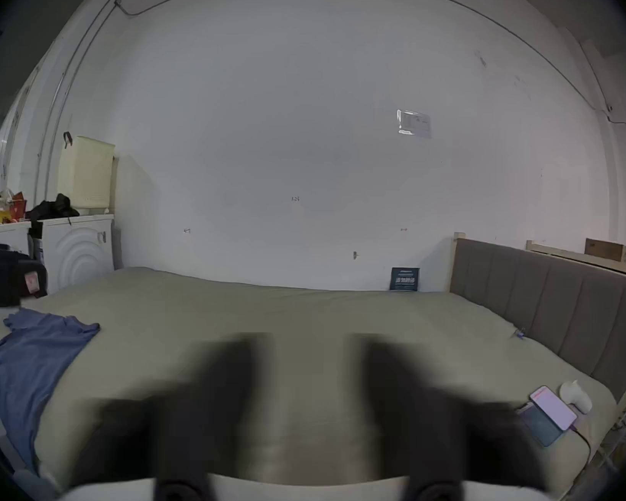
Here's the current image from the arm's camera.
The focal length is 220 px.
Q1. If I'm looking through this camera, how far away is the surface at (195, 151) (cm)?
A1. 102.7 centimeters

Q2. Estimate how far the surface at (368, 227) lies from the surface at (250, 117) in the physical scene. Answer in cm.
A2. 90.7 centimeters

Q3. Is it more than 55 centimeters from the camera to the surface at (368, 227)? Write 1 for yes and 0 for no.
A3. 1

Q4. What's the depth to the surface at (250, 117) (cm)?
A4. 102.5 centimeters

Q5. depth from camera for the surface at (331, 163)
Answer in cm.
A5. 110.3 centimeters

Q6. I want to know how far the surface at (154, 90) is from the surface at (195, 151). Answer in cm.
A6. 64.5 centimeters

Q7. Estimate how far from the lens the surface at (289, 114) is. Answer in cm.
A7. 104.0 centimeters

Q8. From the camera, how far is the surface at (169, 124) (cm)?
A8. 98.1 centimeters

